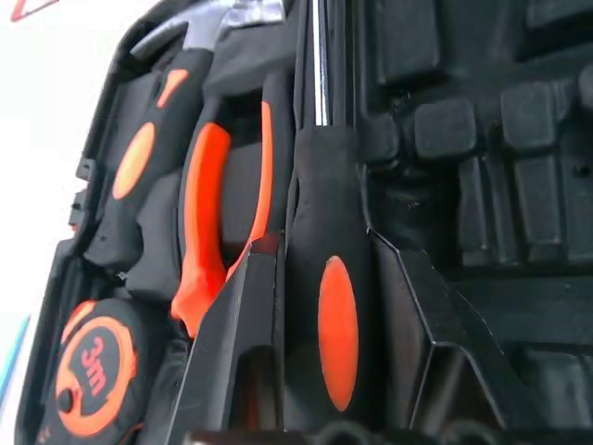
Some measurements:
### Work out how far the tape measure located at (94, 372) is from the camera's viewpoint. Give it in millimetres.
136 millimetres.

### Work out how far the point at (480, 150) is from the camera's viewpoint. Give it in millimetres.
98 millimetres.

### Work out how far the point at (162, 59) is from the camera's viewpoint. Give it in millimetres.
190 millimetres.

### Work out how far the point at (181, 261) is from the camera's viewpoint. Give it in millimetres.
135 millimetres.

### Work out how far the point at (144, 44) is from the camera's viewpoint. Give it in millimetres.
193 millimetres.

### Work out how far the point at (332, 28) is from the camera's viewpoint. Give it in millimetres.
120 millimetres.

